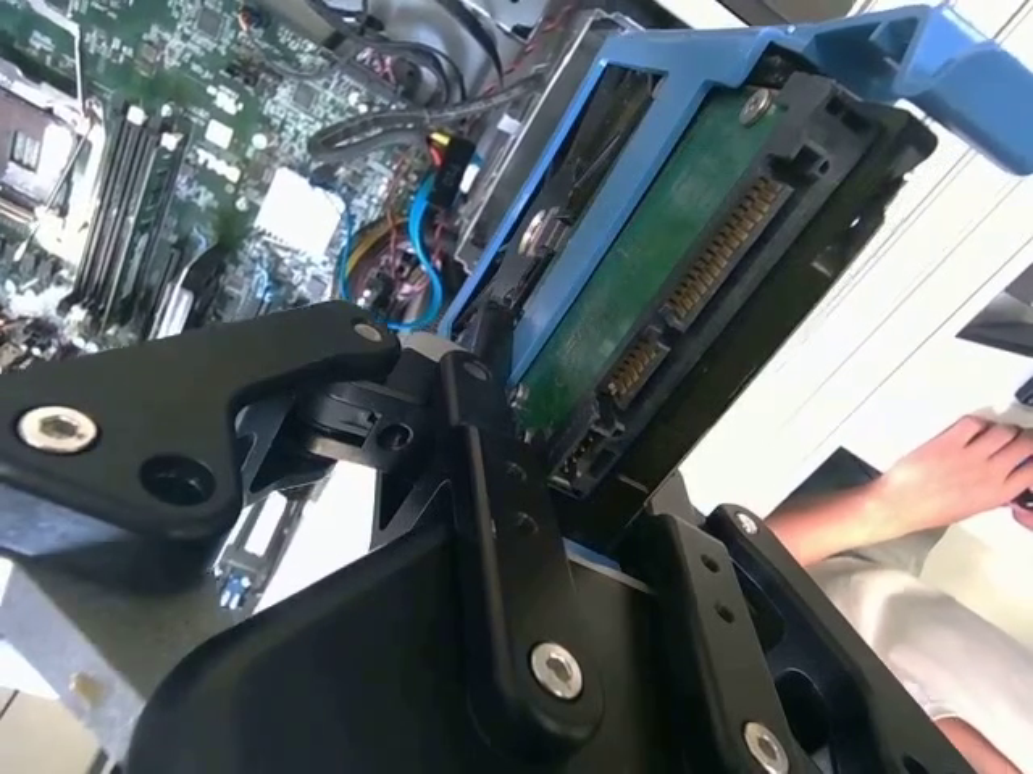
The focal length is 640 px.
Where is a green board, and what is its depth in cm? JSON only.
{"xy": [719, 149], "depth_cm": 10.3}
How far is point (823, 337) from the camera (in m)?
0.47
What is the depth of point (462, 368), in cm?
11.3
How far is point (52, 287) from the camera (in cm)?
42.1
